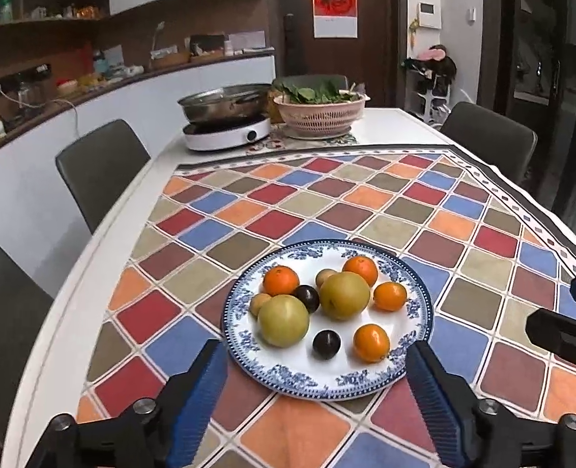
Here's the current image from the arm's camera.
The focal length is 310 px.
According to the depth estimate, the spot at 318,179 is 23 in from the camera.
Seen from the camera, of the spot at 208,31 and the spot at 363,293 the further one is the spot at 208,31.
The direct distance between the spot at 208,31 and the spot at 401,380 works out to 88 in.
